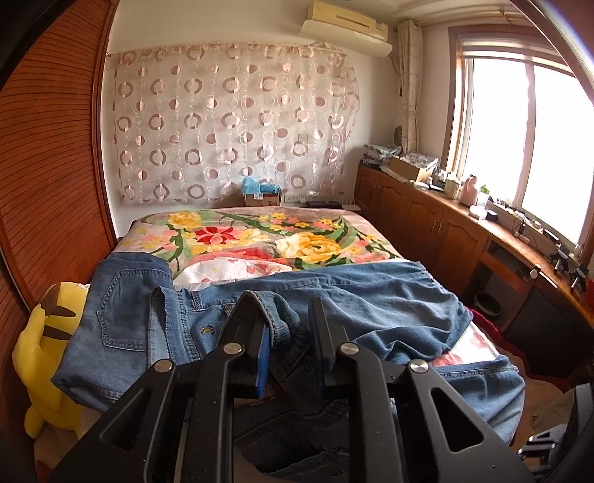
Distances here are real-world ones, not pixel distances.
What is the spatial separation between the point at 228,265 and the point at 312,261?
365mm

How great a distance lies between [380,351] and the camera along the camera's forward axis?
0.254m

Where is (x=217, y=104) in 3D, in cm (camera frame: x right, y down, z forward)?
(-58.7, -115.5, 148.7)

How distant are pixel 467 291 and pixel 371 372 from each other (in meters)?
1.526

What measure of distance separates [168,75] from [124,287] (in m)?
1.867

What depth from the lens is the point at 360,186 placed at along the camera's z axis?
210.1 centimetres

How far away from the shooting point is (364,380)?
0.057 meters

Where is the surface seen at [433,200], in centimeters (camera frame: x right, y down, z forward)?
(94.9, -33.3, 129.8)

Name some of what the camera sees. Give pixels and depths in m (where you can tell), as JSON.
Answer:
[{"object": "yellow plush toy", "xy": [41, 334]}, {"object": "bed", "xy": [260, 238], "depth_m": 1.102}, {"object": "wooden wardrobe", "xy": [48, 167]}]

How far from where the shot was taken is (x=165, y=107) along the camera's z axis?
4.457 ft

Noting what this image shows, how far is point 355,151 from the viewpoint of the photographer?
1.986 metres

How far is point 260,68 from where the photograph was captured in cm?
141.0

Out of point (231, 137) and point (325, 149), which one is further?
point (325, 149)

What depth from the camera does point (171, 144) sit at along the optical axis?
1537 millimetres

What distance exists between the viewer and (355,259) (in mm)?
994

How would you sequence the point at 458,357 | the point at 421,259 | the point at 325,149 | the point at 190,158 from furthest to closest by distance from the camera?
the point at 325,149 → the point at 190,158 → the point at 421,259 → the point at 458,357

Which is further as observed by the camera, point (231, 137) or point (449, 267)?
point (231, 137)

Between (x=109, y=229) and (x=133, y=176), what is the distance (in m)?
0.933
